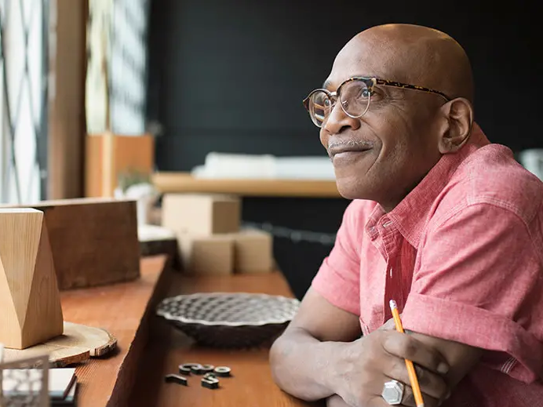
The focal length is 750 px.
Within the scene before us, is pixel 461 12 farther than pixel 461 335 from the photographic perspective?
Yes

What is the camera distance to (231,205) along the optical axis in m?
3.18

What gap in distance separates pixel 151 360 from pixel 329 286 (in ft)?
1.48

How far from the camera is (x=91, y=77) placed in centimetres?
313

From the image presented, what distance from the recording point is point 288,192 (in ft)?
15.7

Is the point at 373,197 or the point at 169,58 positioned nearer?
the point at 373,197

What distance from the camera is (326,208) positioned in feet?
16.2

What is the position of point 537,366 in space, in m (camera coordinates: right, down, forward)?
(0.39, 0.24, 1.08)

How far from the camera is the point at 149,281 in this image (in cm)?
213

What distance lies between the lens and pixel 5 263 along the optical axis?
3.93 feet

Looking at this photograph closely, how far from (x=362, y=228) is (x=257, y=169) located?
3461 millimetres

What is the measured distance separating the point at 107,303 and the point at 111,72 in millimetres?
2621

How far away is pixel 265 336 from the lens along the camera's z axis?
72.0 inches

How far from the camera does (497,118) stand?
24.4 ft

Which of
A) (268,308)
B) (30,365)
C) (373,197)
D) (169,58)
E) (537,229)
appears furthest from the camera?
(169,58)

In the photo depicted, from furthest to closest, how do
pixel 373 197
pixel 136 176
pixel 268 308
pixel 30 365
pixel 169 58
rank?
pixel 169 58 > pixel 136 176 > pixel 268 308 > pixel 373 197 > pixel 30 365

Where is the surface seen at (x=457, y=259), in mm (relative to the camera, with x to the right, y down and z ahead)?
(268, 82, 1072)

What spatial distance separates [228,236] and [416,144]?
1.81 metres

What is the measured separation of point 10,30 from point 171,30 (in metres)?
5.07

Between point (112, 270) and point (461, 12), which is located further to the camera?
point (461, 12)

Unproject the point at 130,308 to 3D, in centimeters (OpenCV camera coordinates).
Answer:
(-33, 24, 175)

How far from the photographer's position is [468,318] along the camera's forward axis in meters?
1.04

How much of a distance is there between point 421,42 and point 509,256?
1.38 feet
